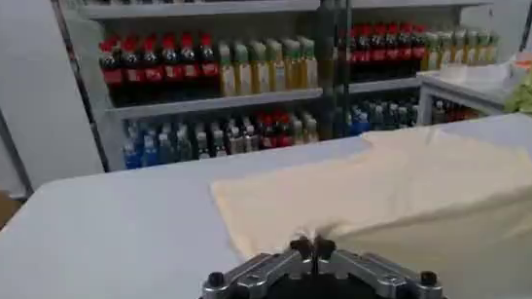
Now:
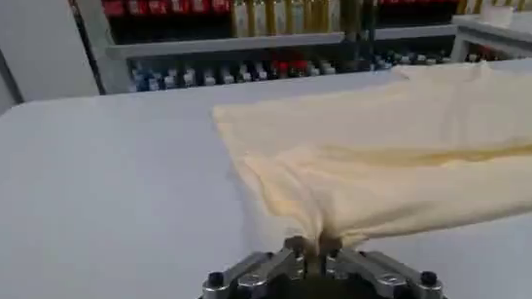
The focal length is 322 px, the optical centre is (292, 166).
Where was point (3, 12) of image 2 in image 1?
[6, 77]
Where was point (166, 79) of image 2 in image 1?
[160, 136]
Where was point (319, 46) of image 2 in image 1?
[300, 100]
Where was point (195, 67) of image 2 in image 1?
[187, 122]
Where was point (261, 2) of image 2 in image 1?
[246, 65]
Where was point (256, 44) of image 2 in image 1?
[242, 102]
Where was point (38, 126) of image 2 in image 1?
[65, 206]
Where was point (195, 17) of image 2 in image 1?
[187, 80]
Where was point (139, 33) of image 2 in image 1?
[136, 96]
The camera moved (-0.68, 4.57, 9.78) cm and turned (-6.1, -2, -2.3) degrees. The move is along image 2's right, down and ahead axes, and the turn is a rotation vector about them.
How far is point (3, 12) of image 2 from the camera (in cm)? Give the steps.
Same point in image 1: (6, 77)
Lens distortion: small
Without the rotation = (6, 77) rotated by (6.1, 2, 2.3) degrees = (20, 31)
Disparity in y = 31 - 12 = 19 px
Pixels from centre = 31 - 166 = -135 px
Depth = (focal length · move down - pixels from centre · move ahead) / disparity = (322 · 4.57 - (-135) · 9.78) / 19 = (1471.54 - (-1320.3)) / 19 = 2791.84 / 19 = 146.9 cm
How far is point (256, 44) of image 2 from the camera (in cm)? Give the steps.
Same point in image 1: (242, 102)
Lens distortion: small
Without the rotation = (242, 102) rotated by (6.1, 2, 2.3) degrees = (256, 64)
Disparity in y = 64 - 44 = 20 px
Pixels from centre = 64 - 166 = -102 px
Depth = (focal length · move down - pixels from centre · move ahead) / disparity = (322 · 4.57 - (-102) · 9.78) / 20 = (1471.54 - (-997.56)) / 20 = 2469.1 / 20 = 123.5 cm
